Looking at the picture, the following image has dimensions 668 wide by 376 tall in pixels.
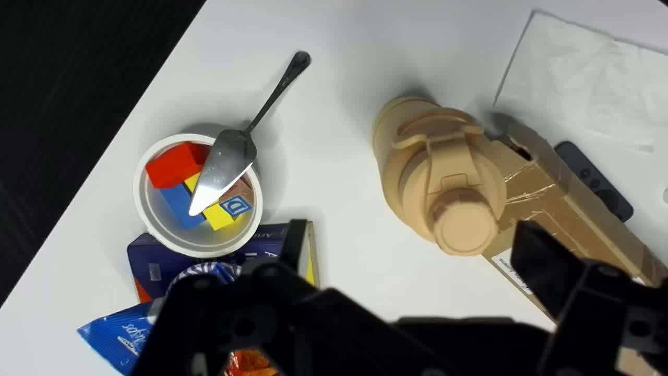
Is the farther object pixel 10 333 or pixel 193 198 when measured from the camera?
pixel 10 333

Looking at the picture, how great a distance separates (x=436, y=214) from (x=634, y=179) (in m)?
0.392

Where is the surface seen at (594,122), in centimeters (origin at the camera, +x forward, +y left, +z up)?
(46.0, -30.9, 8.0)

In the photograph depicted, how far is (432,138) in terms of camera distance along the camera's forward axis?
256 millimetres

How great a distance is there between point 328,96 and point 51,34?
1327 millimetres

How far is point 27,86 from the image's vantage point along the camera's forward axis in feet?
4.449

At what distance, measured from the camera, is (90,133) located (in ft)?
4.583

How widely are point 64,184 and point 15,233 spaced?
34.1 cm

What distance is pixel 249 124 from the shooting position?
48.8 cm

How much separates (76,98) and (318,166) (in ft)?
4.186

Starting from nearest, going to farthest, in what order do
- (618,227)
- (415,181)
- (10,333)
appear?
(415,181) → (618,227) → (10,333)

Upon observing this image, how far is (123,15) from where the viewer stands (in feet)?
4.127

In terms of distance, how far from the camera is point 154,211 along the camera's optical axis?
19.06 inches

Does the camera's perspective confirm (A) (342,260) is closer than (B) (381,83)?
No

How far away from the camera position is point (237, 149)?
0.433 m

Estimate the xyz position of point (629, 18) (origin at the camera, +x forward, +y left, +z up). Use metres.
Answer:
(0.424, -0.323, 0.190)

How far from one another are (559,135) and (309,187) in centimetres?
31.6

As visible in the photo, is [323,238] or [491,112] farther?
[323,238]

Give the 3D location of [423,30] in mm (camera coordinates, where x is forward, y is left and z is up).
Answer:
(440, -99, 184)

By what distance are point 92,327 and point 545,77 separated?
0.589 meters

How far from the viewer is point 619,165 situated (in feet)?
1.559

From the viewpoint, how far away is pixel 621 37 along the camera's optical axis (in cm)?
43.1

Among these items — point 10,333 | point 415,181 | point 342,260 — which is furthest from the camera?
point 10,333
